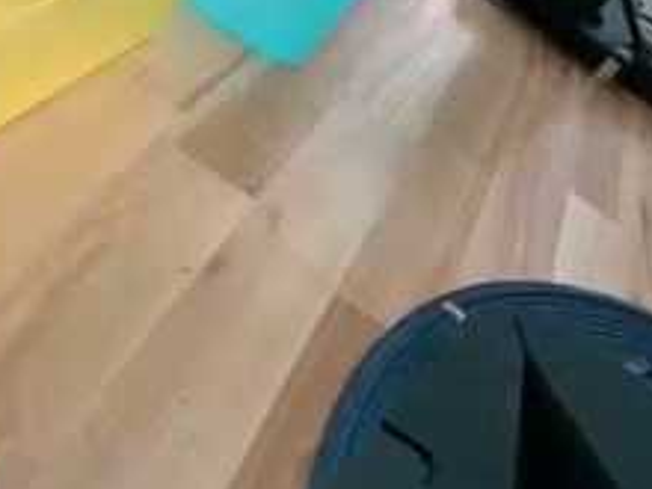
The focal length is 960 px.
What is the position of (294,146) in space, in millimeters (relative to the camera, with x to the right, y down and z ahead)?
(-12, -43, 419)

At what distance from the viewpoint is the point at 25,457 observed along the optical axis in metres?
0.259

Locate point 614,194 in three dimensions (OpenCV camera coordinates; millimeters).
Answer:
(171, -30, 550)

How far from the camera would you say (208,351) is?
0.314 m

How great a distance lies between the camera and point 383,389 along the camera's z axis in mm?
338

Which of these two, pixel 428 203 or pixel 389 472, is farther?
pixel 428 203

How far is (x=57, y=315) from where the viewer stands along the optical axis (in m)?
0.295

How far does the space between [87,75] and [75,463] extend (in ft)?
0.555

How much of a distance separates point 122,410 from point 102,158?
0.347 feet

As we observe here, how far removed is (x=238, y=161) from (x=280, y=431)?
0.126 metres

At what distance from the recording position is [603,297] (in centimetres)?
45.4

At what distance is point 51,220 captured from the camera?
0.319 metres

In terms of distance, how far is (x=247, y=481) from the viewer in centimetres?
28.7

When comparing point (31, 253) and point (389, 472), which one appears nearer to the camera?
point (389, 472)

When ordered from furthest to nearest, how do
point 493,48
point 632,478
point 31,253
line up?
point 493,48 > point 31,253 > point 632,478

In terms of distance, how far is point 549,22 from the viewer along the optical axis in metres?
0.672

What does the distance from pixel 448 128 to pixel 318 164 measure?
0.111 meters

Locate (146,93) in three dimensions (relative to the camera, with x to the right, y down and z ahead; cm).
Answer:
(-7.0, -6.1, 39.1)

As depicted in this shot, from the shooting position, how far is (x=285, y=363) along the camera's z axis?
0.327 meters

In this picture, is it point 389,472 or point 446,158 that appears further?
point 446,158

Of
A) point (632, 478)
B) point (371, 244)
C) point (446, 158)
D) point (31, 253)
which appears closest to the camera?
point (632, 478)

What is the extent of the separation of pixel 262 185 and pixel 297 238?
0.091 ft

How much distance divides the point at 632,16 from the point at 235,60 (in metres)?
0.364
